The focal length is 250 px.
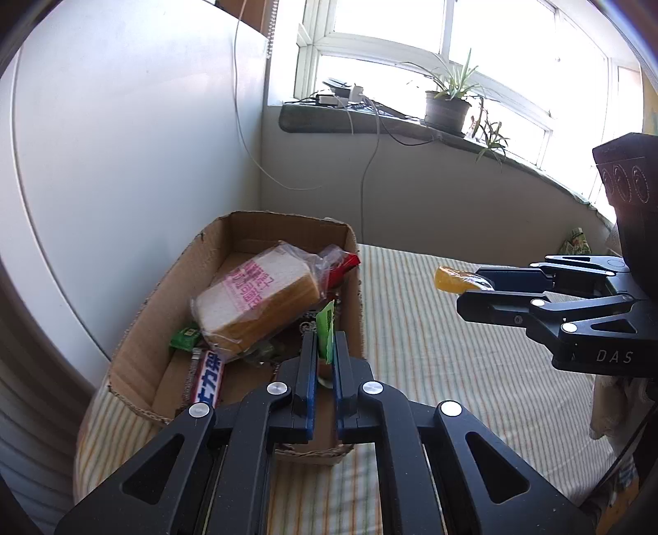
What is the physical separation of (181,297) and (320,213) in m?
0.56

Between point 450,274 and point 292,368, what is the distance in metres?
0.11

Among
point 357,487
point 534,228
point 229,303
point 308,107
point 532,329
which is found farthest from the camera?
point 534,228

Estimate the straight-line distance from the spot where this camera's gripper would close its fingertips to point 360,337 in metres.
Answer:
0.05

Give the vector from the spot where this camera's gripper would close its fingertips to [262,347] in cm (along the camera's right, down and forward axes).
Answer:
(-5.4, 3.0, 8.1)

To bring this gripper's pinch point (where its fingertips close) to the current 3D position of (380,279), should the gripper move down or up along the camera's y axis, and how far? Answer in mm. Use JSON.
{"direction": "up", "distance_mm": 28}

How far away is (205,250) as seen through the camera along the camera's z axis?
0.891 feet

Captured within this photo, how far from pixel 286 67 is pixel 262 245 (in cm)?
67.7

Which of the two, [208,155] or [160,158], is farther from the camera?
[208,155]

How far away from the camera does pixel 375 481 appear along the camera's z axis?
0.14m

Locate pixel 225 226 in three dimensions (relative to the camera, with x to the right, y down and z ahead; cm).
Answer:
(-12.8, -6.1, 30.9)

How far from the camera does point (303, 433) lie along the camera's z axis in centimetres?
6.7

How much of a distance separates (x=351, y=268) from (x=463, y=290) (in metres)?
0.12

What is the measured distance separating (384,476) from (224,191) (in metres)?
0.52

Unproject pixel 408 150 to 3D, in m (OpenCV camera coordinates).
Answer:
(0.226, -0.329, 0.594)

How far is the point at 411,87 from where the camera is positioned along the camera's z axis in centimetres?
106.3

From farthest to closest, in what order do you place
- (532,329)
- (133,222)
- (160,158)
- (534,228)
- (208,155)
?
(534,228), (208,155), (160,158), (133,222), (532,329)

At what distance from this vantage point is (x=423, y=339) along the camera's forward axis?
0.845 ft

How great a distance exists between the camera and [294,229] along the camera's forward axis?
1.051 feet

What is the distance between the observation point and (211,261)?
28.4 centimetres

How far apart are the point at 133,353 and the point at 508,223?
972mm

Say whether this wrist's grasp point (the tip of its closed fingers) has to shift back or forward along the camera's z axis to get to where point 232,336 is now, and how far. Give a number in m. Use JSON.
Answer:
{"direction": "forward", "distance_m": 0.046}

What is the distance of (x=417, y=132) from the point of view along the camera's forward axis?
56.2 cm

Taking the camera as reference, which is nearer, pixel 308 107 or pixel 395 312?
pixel 395 312

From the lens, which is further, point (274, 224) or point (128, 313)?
point (274, 224)

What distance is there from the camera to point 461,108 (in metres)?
0.53

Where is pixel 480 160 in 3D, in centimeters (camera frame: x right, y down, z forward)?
(45.4, -33.0, 58.1)
